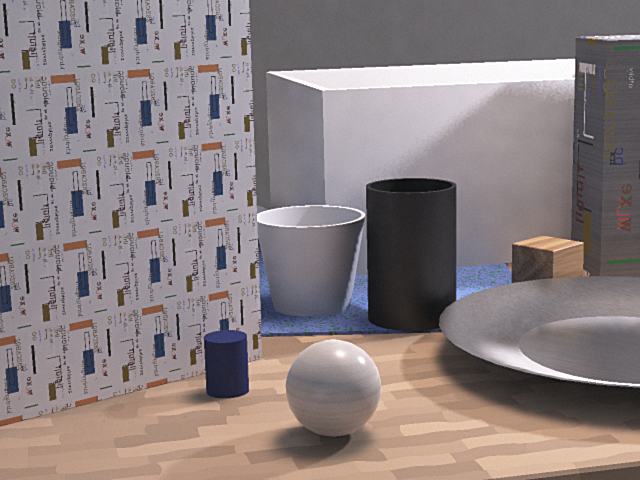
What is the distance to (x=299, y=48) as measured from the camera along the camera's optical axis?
438.7cm

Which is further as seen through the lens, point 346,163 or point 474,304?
point 346,163

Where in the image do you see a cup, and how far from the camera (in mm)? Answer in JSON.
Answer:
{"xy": [310, 257], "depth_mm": 893}

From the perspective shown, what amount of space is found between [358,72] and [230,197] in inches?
20.26

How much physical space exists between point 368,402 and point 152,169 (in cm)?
21.3

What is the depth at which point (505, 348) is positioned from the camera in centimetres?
79.6

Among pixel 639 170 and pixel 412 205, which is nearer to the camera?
pixel 412 205

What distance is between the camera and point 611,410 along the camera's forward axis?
704mm

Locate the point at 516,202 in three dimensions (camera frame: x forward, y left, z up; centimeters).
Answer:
(106.3, -18.4, 3.5)

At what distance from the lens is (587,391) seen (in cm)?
73.8

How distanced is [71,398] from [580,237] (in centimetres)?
51.5

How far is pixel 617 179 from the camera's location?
3.235 ft

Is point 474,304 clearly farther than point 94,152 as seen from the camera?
Yes

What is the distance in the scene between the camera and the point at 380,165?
1.024m

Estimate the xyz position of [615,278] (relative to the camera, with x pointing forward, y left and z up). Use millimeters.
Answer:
(924, -240, -31)

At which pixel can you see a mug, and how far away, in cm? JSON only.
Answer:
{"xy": [411, 252], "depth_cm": 85.5}

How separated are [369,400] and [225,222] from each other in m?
0.189

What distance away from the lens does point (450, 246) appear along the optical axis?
0.868 meters

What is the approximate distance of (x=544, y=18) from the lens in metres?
4.166
